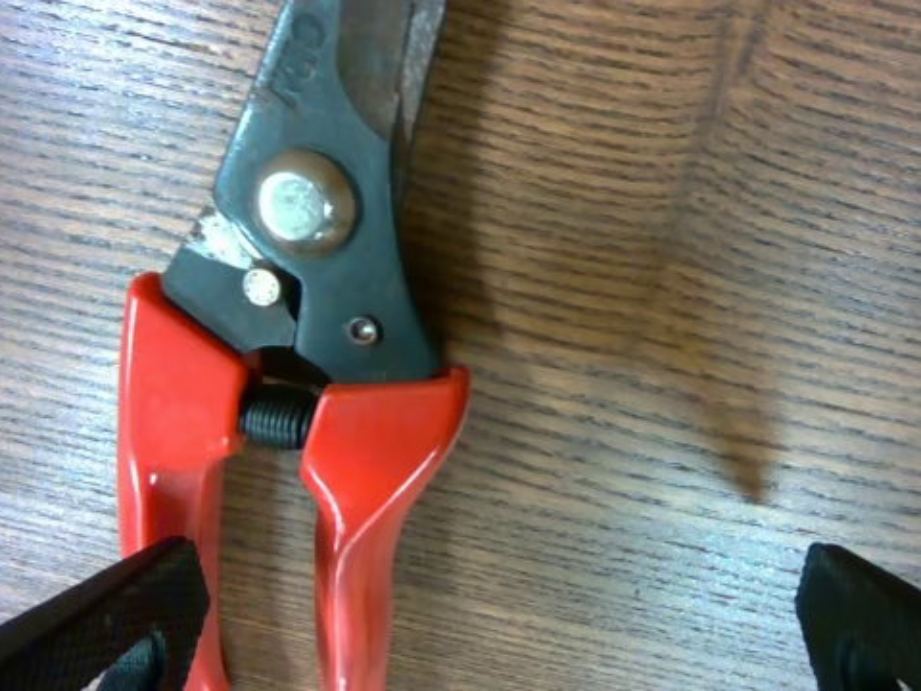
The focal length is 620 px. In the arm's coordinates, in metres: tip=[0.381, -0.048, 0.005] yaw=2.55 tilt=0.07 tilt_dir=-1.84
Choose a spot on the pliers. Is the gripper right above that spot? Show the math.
Pliers: pixel (281, 356)
Where the gripper would land: (504, 504)
Error right in the image ~ -0.033 m
Error up in the image ~ 0.032 m
Image right, in the arm's axes = (cos(yaw), sin(yaw)) = (cos(2.55), sin(2.55)) = (-0.830, 0.558)
Image up, in the arm's axes = (-sin(yaw), cos(yaw)) = (-0.558, -0.830)
Move = error right * image right + error up * image up = -0.033 * (-0.830, 0.558) + 0.032 * (-0.558, -0.830) = (0.010, -0.045) m
Goal = tip + move = (0.381, -0.048) + (0.010, -0.045) = (0.391, -0.093) m
Length of the move = sqrt(0.010**2 + (-0.045)**2) = 0.046 m
Lined up (within 0.02 m)? 0.046 >= 0.02, so no
